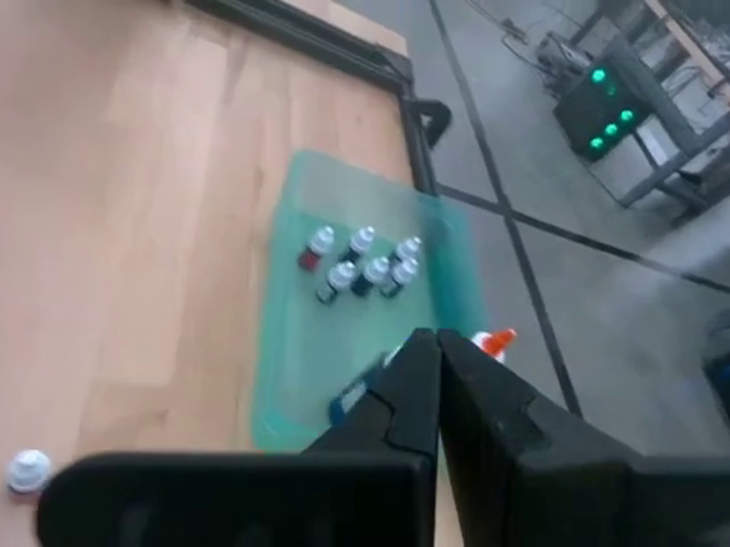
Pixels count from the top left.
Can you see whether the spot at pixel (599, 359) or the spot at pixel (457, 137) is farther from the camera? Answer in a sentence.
Looking at the spot at pixel (599, 359) and the spot at pixel (457, 137), the one further back is the spot at pixel (457, 137).

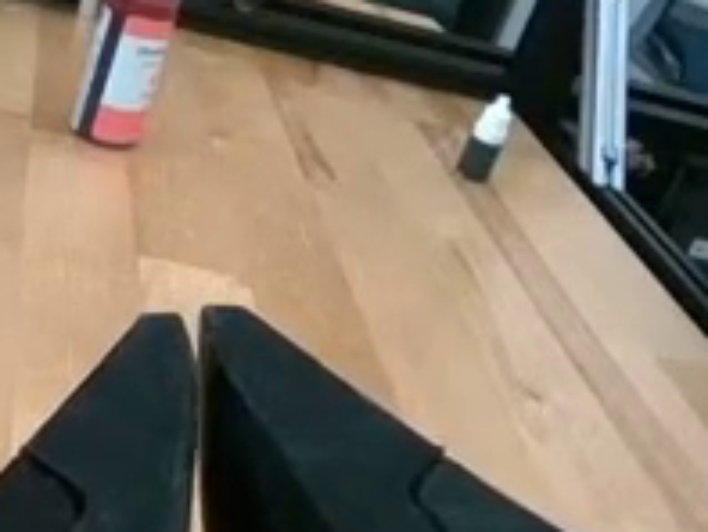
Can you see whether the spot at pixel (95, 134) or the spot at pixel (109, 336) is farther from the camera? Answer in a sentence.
Looking at the spot at pixel (95, 134) and the spot at pixel (109, 336), the one further back is the spot at pixel (95, 134).

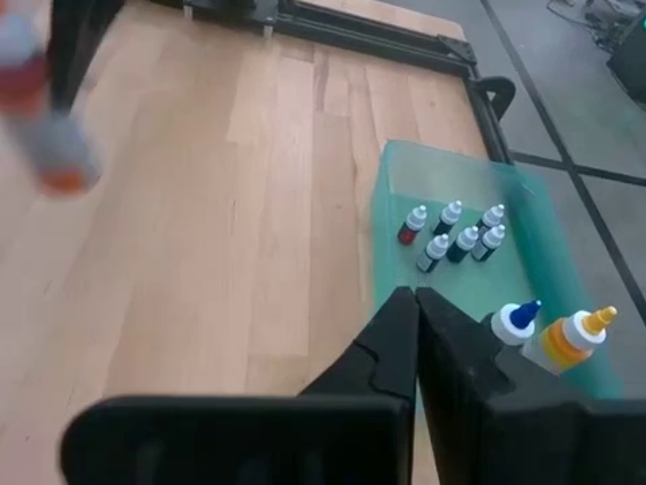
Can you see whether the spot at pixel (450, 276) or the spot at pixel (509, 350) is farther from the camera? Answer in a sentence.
Looking at the spot at pixel (450, 276) and the spot at pixel (509, 350), the one further back is the spot at pixel (450, 276).

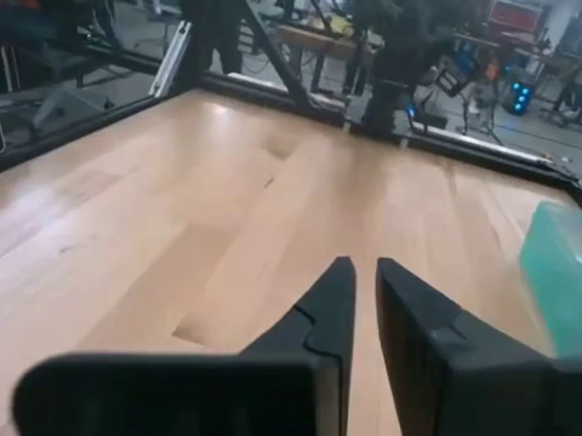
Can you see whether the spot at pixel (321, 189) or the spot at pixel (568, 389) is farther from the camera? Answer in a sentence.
Looking at the spot at pixel (321, 189) and the spot at pixel (568, 389), the one further back is the spot at pixel (321, 189).

